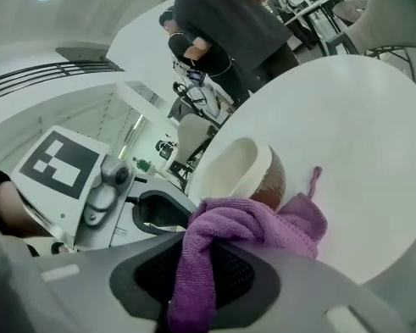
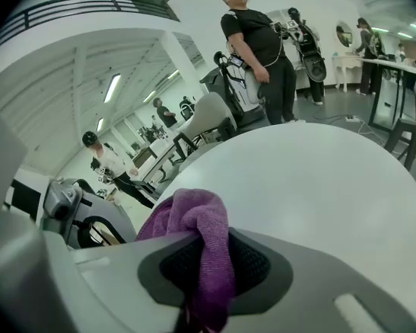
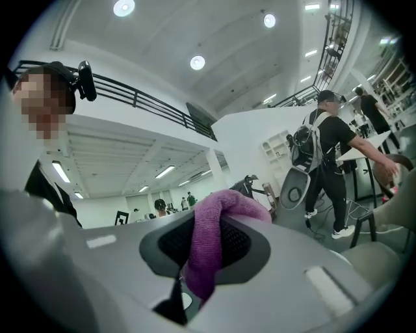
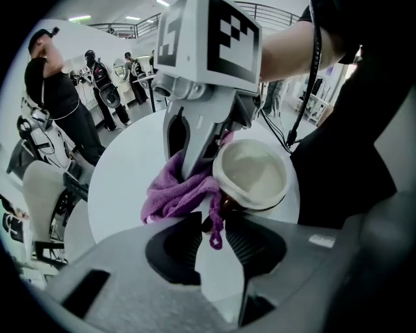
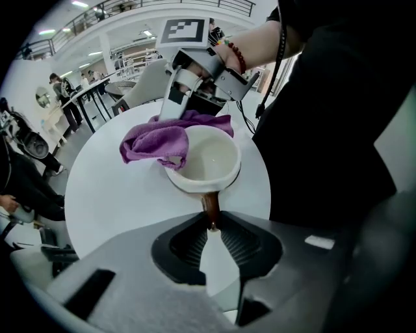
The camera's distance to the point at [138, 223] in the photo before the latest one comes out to 0.13 meters.
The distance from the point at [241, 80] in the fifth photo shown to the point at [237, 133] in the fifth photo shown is 0.14 meters.
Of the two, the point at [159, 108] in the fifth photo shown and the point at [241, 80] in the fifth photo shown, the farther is the point at [159, 108] in the fifth photo shown.
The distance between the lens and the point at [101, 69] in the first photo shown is 2.12 meters.
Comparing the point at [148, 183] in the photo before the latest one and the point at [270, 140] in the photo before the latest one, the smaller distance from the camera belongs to the point at [148, 183] in the photo before the latest one.
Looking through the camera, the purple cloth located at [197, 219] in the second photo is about 0.08 meters away.
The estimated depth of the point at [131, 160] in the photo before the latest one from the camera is 0.19 meters.
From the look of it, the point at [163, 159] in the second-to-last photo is 0.20 meters from the camera.
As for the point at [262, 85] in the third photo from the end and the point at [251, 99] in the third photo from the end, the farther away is the point at [251, 99] in the third photo from the end.
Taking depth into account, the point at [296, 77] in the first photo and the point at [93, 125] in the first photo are 3.90 meters apart.
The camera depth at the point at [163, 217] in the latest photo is 0.14 meters.
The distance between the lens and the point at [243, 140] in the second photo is 0.29 meters.
